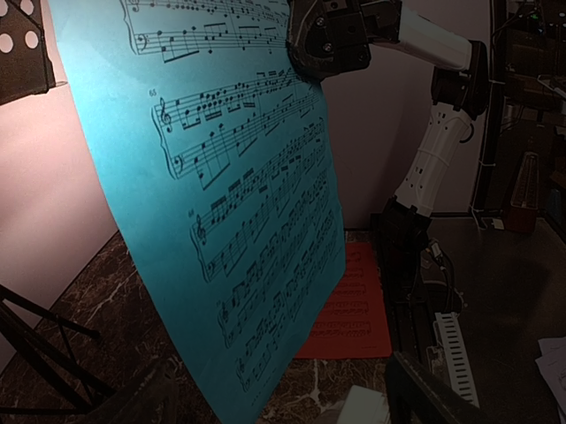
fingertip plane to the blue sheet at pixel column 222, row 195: 0.04 m
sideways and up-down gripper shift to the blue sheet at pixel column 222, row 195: 0.02 m left, 0.05 m up
